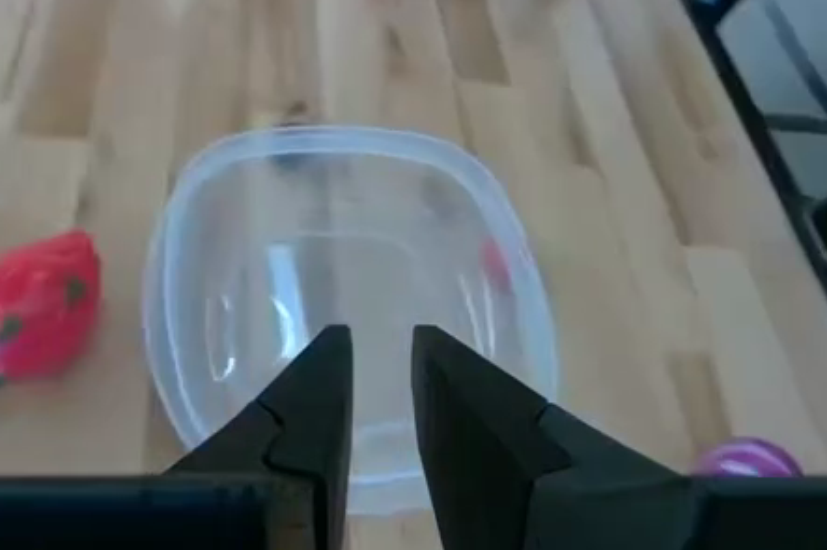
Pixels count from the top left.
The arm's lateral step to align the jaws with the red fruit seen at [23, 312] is 0.13m left.
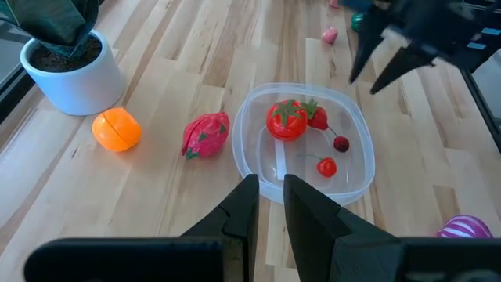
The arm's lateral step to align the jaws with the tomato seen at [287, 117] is 0.04m right.
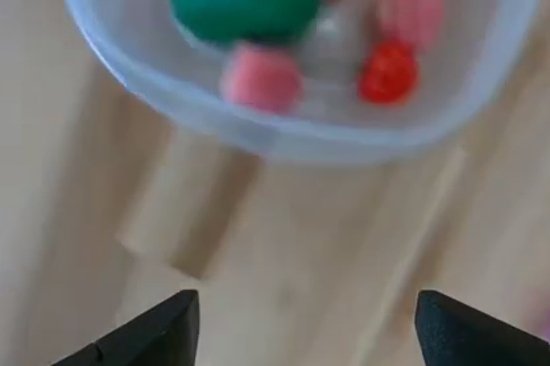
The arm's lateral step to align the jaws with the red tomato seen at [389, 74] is 0.04m right.
